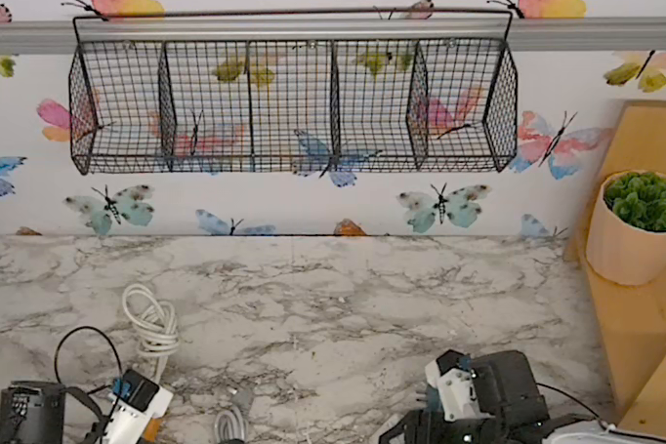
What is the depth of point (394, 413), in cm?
103.3
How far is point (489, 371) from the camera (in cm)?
79.3
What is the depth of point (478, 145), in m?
1.00
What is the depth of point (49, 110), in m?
1.07
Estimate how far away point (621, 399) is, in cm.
95.1
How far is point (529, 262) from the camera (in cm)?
122.0
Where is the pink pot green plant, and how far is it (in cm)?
(642, 220), 101.5 cm
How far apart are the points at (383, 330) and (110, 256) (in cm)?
47.0
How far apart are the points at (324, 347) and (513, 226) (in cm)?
41.2
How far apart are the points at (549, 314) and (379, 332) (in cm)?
27.1
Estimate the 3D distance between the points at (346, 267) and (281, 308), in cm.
14.1
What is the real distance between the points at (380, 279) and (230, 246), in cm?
26.0
